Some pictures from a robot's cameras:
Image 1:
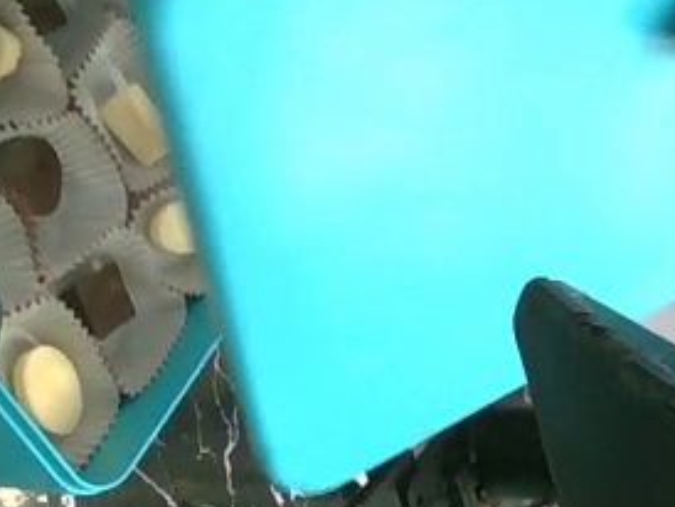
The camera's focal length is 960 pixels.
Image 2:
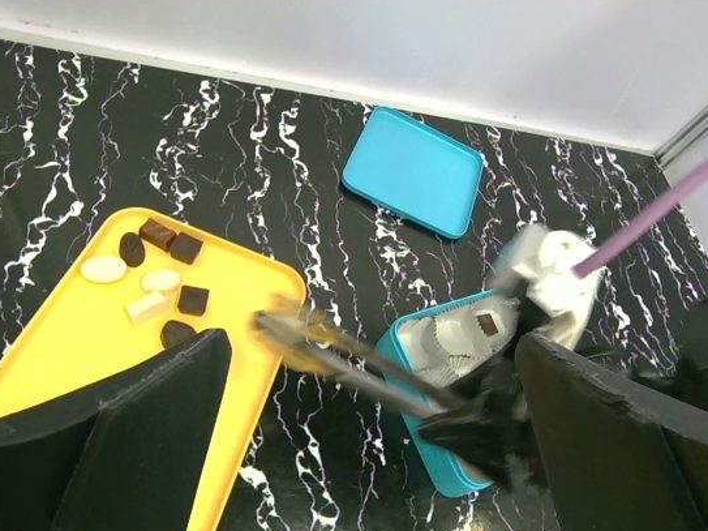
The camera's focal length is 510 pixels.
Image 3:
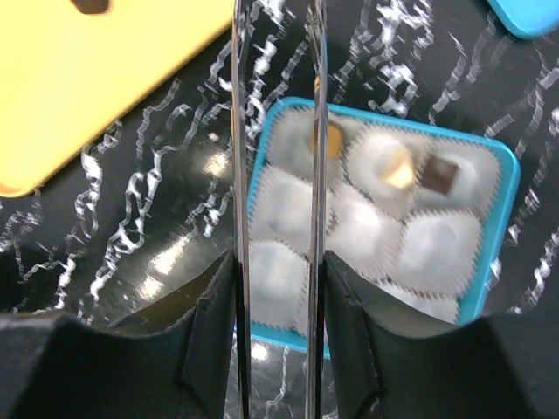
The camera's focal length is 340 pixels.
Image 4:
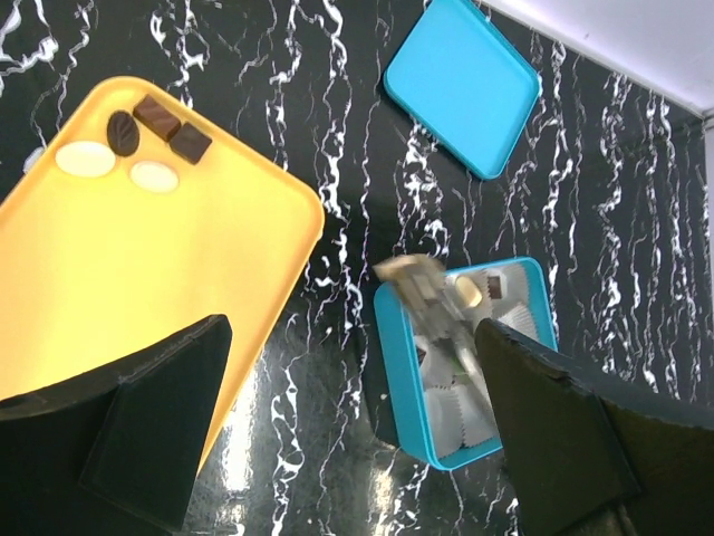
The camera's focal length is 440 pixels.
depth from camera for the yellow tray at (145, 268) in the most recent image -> 359 mm
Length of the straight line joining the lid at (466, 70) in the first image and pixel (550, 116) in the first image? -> 36 mm
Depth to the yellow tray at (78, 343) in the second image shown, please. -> 473 mm
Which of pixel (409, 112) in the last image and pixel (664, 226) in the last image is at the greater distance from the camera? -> Pixel (664, 226) in the last image
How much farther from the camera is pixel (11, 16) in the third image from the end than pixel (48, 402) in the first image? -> 259 mm
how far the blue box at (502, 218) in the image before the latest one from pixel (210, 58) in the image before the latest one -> 275 mm
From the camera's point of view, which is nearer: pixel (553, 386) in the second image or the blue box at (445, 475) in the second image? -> Pixel (553, 386) in the second image
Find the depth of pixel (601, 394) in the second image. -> 96 mm
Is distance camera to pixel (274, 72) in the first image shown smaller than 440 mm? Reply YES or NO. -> YES
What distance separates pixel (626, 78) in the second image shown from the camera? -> 838 mm
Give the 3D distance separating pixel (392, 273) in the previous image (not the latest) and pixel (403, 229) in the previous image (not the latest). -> 38 mm
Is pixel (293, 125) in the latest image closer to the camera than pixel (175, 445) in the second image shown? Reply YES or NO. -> NO
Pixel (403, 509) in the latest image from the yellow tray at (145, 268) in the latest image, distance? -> 341 mm
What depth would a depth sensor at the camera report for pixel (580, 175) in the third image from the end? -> 859 mm
